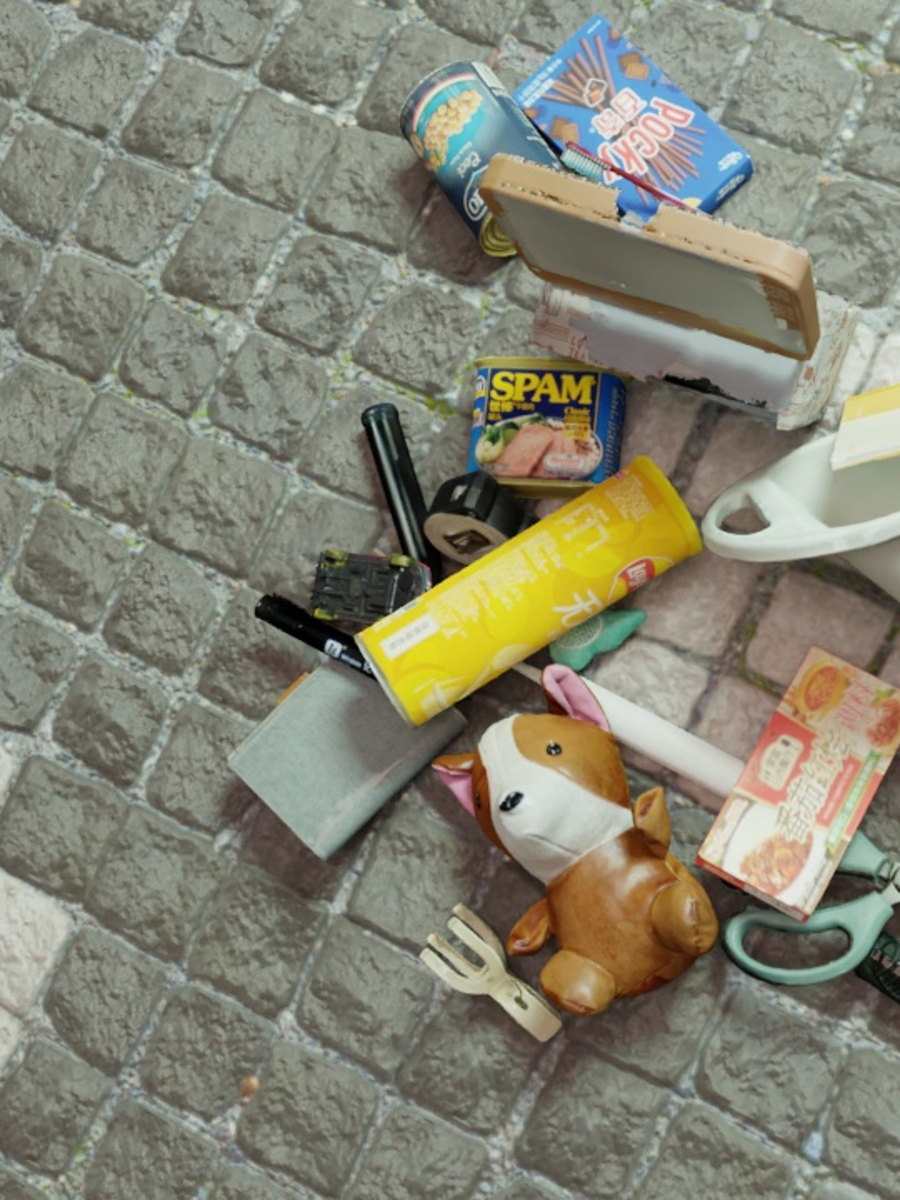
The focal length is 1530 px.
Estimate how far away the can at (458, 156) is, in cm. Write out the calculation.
Edge pixels: (405, 102), (515, 253)
True span parallel to the image plane ≈ 12.6 cm
Span in pixels = √((515 - 405)² + (253 - 102)²) = 187 px
Distance = focal length × true span / span in pixels = 1530 × 12.6 / 187 = 103.1 cm
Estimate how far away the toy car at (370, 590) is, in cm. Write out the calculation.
Edge pixels: (314, 576), (431, 585)
True span parallel to the image plane ≈ 7.7 cm
Span in pixels = √((431 - 314)² + (585 - 576)²) = 117 px
Distance = focal length × true span / span in pixels = 1530 × 7.7 / 117 = 100.7 cm
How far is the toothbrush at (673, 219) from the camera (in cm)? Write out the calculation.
Edge pixels: (562, 182), (809, 294)
True span parallel to the image plane ≈ 17.6 cm
Span in pixels = √((809 - 562)² + (294 - 182)²) = 271 px
Distance = focal length × true span / span in pixels = 1530 × 17.6 / 271 = 99.4 cm
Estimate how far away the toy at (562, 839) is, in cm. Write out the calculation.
Edge pixels: (546, 667), (678, 974)
True span parallel to the image plane ≈ 20.3 cm
Span in pixels = √((678 - 546)² + (974 - 667)²) = 334 px
Distance = focal length × true span / span in pixels = 1530 × 20.3 / 334 = 93.0 cm
